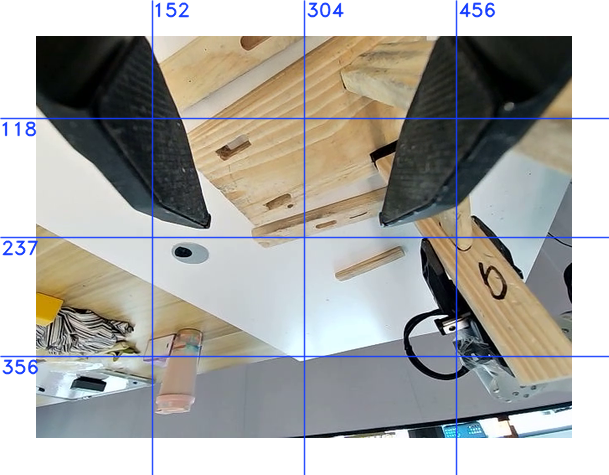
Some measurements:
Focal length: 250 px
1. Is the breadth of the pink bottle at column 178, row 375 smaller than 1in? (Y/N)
N.
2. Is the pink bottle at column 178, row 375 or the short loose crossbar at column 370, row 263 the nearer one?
The short loose crossbar.
